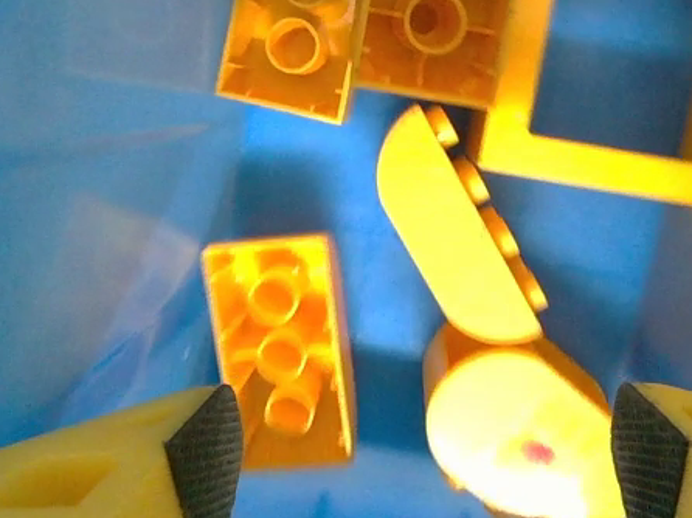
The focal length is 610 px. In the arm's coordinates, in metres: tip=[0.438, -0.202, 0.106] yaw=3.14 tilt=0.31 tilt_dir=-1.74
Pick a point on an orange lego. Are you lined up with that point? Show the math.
Orange lego: pixel (273, 289)
Spot straight below the gripper: (408, 268)
Error right in the image ≈ -0.036 m
Error up in the image ≈ 0.001 m
Image right, in the arm's axes = (cos(yaw), sin(yaw)) = (cos(3.14), sin(3.14)) = (-1.000, 0.002)
Image up, in the arm's axes = (-sin(yaw), cos(yaw)) = (-0.002, -1.000)
Move = error right · image right + error up · image up = -0.036 · (-1.000, 0.002) + 0.001 · (-0.002, -1.000) = (0.036, -0.001) m
Goal = tip + move = (0.438, -0.202) + (0.036, -0.001) = (0.474, -0.203) m
Length of the move = √(0.036² + (-0.001)²) = 0.036 m
Lined up (within 0.02 m)? 0.036 ≥ 0.02, so no
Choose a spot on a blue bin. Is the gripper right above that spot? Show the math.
Blue bin: pixel (79, 157)
Spot straight below the gripper: (408, 268)
Error right in the image ≈ -0.051 m
Error up in the image ≈ 0.041 m
Image right, in the arm's axes = (cos(yaw), sin(yaw)) = (cos(3.14), sin(3.14)) = (-1.000, 0.002)
Image up, in the arm's axes = (-sin(yaw), cos(yaw)) = (-0.002, -1.000)
Move = error right · image right + error up · image up = -0.051 · (-1.000, 0.002) + 0.041 · (-0.002, -1.000) = (0.051, -0.041) m
Goal = tip + move = (0.438, -0.202) + (0.051, -0.041) = (0.489, -0.243) m
Length of the move = √(0.051² + (-0.041)²) = 0.065 m
Lined up (within 0.02 m)? 0.065 ≥ 0.02, so no
